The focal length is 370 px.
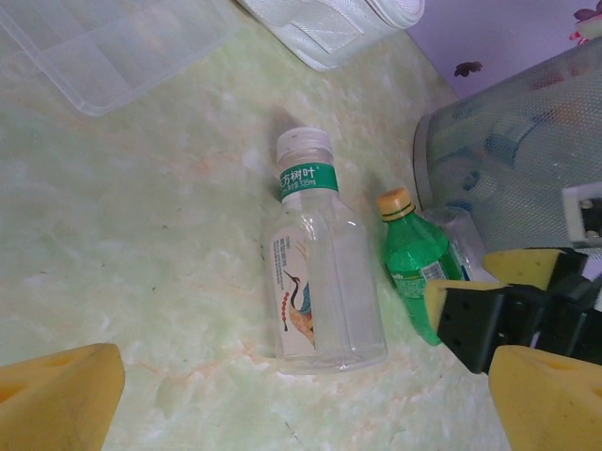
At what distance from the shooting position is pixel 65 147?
0.178 m

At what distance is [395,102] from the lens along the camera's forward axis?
43.9 cm

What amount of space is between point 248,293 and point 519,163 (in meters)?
0.295

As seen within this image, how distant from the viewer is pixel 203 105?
9.45 inches

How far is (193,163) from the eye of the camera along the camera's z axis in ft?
0.746

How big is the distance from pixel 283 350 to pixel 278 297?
0.032 m

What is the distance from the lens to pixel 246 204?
0.252m

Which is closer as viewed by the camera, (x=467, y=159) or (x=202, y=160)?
(x=202, y=160)

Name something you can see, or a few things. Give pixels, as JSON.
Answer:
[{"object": "clear bottle", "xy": [320, 283]}]

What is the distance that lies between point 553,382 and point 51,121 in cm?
21.4

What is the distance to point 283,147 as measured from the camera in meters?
0.263

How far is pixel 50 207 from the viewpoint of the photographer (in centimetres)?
16.9

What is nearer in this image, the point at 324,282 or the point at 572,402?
the point at 572,402

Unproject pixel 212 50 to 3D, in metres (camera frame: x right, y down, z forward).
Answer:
(-0.061, -0.120, 0.252)

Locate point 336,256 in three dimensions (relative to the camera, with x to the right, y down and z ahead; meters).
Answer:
(0.022, 0.019, 0.226)

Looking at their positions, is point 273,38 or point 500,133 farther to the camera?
point 500,133

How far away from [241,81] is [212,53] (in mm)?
27

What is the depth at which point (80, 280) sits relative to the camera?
0.566ft
